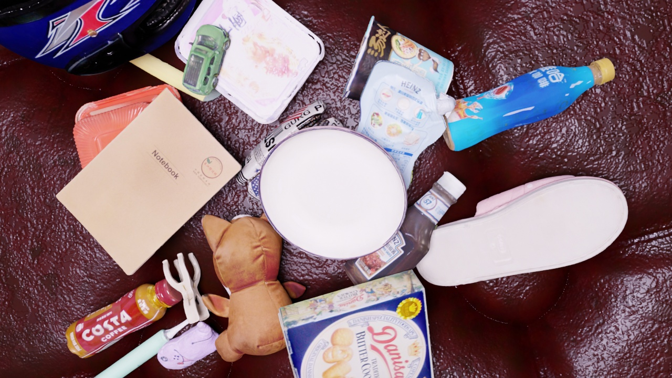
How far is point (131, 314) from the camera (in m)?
0.680
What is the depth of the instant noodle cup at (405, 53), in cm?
62.3
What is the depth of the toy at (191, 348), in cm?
70.7
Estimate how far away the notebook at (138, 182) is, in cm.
63.2
